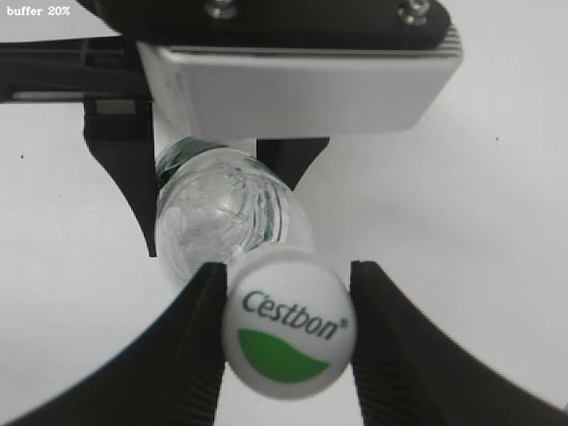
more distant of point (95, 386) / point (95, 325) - Point (95, 325)
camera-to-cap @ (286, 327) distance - 10.8 cm
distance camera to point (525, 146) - 31.7 cm
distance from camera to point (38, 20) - 23.6 cm
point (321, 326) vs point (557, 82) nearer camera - Point (321, 326)
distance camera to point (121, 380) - 7.3 cm
